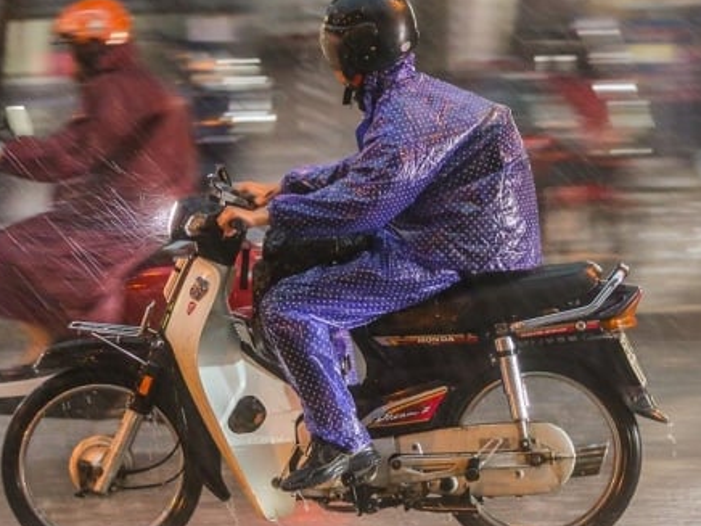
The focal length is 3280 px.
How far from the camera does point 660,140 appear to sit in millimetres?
17518

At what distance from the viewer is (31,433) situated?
32.8ft

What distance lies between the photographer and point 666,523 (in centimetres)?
1081

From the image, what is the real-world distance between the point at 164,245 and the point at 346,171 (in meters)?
2.53

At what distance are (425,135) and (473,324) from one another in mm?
698

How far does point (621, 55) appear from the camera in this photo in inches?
664

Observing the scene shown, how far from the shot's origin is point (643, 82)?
698 inches

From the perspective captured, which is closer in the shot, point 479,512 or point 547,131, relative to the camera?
point 479,512

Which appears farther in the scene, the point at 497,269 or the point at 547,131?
the point at 547,131

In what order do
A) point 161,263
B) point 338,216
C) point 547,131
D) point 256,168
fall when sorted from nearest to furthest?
point 338,216
point 161,263
point 547,131
point 256,168

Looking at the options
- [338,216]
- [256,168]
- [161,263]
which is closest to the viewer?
[338,216]

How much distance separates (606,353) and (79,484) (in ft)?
5.59

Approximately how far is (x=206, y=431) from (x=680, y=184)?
28.0 feet

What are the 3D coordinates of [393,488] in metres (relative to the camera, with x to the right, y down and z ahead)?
(0.13, 0.67, 9.84)

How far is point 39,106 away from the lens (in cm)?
2108

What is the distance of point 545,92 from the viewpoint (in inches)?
639

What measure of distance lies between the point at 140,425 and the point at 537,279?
1347 mm

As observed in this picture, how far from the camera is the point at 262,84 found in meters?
17.6

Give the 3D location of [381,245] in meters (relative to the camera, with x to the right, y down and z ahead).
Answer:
(0.09, -0.05, 9.67)

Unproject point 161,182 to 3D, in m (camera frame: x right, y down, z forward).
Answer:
(-0.72, -0.31, 12.56)

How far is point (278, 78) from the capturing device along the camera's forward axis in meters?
24.7

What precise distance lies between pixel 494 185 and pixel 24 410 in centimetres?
165

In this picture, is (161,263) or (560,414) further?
(161,263)
